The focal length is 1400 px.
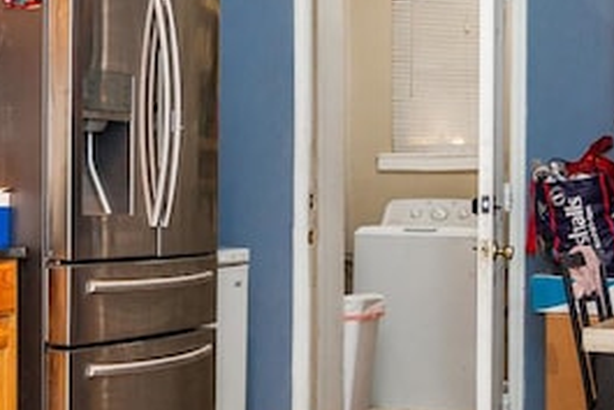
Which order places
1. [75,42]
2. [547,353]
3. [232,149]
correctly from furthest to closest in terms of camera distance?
[232,149] → [547,353] → [75,42]

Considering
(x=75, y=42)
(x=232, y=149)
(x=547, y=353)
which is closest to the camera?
(x=75, y=42)

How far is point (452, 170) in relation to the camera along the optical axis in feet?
24.0

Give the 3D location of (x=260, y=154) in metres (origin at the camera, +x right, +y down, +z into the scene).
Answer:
(-0.19, -0.21, 5.80)

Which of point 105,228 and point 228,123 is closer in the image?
point 105,228

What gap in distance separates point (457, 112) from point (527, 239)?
7.38ft

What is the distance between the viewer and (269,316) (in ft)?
18.9

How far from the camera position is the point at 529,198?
532 centimetres

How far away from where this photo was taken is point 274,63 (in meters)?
5.77

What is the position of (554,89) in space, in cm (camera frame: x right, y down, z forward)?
(91, -43, 529)

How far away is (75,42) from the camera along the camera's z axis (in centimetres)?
394

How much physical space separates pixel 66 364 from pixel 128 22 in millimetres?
1032

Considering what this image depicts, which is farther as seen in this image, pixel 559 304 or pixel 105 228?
pixel 559 304

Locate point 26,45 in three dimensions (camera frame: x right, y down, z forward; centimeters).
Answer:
(-80, -46, 398)

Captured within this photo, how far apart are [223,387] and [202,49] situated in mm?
1349

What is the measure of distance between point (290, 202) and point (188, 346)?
142cm

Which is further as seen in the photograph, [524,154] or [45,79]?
[524,154]

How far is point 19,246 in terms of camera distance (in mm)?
3992

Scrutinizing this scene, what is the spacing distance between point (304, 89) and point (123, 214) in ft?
5.54

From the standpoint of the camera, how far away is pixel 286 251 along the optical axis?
18.8 feet

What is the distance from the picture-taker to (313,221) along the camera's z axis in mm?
5717

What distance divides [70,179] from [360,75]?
3.86 metres

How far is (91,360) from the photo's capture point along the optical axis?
13.1 feet
